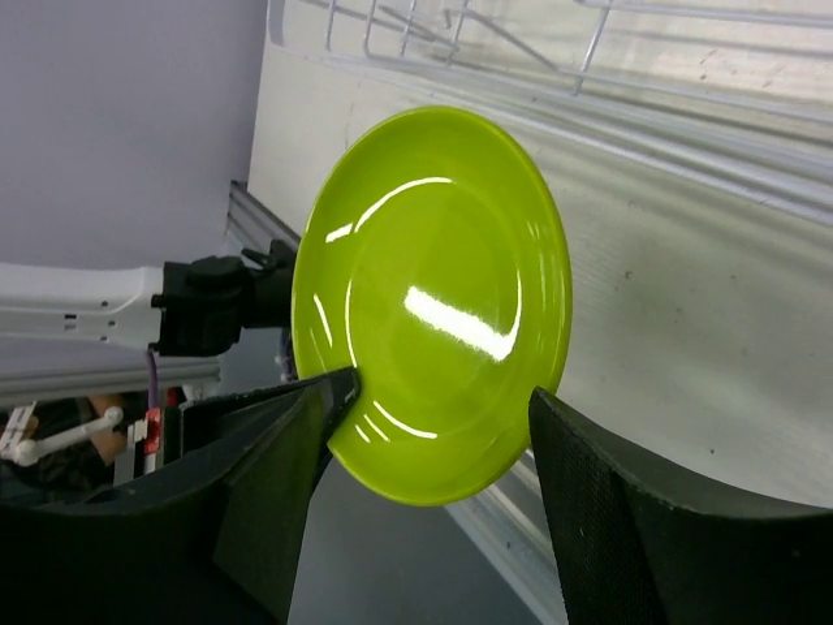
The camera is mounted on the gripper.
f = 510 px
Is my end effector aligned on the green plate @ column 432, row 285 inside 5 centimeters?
yes
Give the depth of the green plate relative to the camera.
about 20.3 centimeters
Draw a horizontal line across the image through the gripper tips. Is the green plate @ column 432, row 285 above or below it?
above
